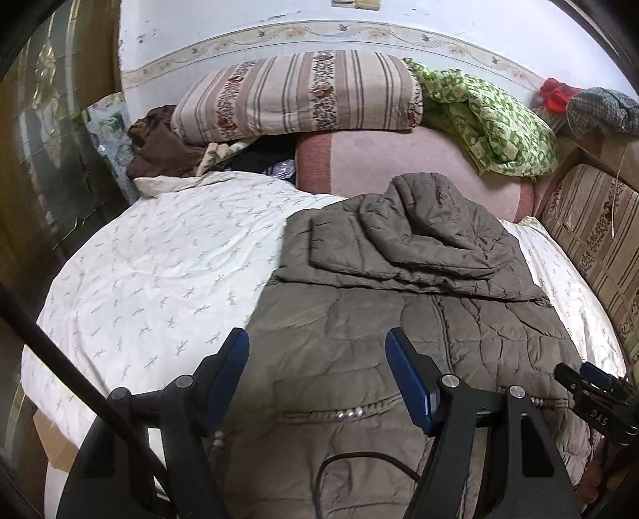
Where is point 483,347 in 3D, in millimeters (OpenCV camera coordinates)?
(217, 105, 256)

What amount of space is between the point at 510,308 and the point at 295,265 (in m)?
0.361

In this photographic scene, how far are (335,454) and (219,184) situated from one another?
69.2 centimetres

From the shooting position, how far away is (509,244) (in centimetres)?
33.5

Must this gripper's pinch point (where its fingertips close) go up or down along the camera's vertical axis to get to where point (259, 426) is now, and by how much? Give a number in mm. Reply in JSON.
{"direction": "down", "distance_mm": 118}

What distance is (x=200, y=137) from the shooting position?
634 mm

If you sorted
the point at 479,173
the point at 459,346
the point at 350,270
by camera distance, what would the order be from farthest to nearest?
the point at 479,173 > the point at 350,270 > the point at 459,346

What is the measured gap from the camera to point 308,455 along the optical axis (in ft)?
0.567

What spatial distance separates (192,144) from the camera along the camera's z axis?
2.134 ft

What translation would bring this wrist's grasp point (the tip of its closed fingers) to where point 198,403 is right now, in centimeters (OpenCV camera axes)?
(-3.9, 1.0, -6.6)

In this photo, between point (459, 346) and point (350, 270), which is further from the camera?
point (350, 270)

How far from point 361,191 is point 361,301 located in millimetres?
422

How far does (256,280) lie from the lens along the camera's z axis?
394mm

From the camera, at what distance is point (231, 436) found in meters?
0.185

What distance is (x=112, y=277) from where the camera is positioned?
14.75 inches

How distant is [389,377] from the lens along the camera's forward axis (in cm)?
23.5

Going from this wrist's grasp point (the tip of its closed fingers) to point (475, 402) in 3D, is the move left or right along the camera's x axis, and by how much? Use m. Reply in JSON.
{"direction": "right", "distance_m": 0.051}

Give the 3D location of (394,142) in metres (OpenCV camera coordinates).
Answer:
(0.214, -0.350, 0.602)

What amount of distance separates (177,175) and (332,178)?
473 millimetres

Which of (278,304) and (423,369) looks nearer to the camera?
(423,369)

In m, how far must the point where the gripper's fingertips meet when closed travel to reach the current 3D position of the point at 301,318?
0.176

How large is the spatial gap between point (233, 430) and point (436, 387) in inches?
8.15

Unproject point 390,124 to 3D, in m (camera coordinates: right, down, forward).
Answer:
(0.203, -0.401, 0.587)

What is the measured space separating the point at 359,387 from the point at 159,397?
210mm

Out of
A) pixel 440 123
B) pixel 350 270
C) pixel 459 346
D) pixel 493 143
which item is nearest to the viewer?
pixel 459 346

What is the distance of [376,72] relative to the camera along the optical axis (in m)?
0.505
